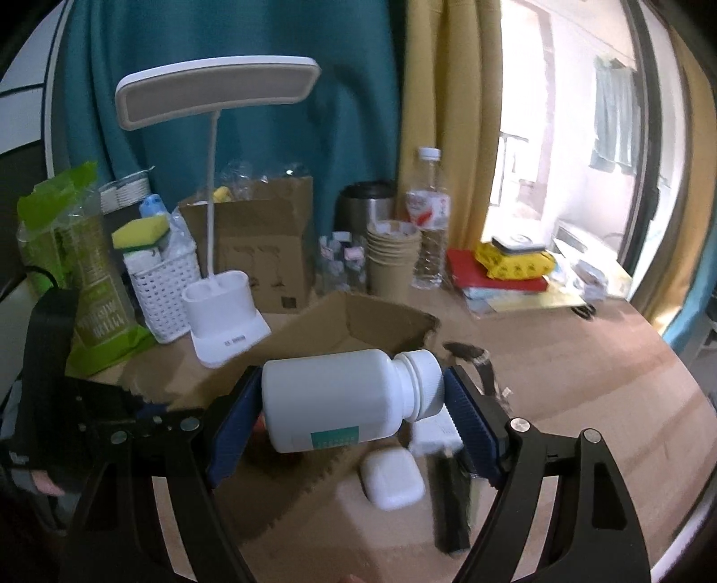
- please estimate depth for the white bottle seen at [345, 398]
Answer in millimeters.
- 93 mm
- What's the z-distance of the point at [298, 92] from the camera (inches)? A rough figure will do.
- 7 in
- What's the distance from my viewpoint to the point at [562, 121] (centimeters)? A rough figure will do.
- 136 cm
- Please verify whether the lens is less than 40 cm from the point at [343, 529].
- yes
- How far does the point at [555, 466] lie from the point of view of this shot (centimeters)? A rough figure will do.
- 5 cm
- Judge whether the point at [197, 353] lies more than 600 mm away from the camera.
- no
